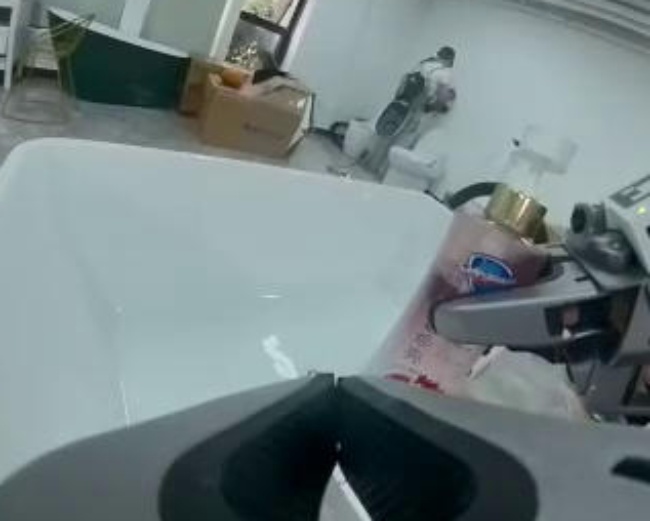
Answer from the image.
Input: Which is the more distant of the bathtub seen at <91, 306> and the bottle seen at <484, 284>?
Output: The bathtub
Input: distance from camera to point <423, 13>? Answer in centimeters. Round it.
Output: About 343 centimeters
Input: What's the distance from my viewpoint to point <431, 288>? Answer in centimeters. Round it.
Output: About 20 centimeters
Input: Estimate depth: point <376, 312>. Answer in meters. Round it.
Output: About 1.32 meters
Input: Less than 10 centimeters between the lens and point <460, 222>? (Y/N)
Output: N
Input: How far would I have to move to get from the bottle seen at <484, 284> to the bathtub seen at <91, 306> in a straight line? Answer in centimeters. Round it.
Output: About 87 centimeters
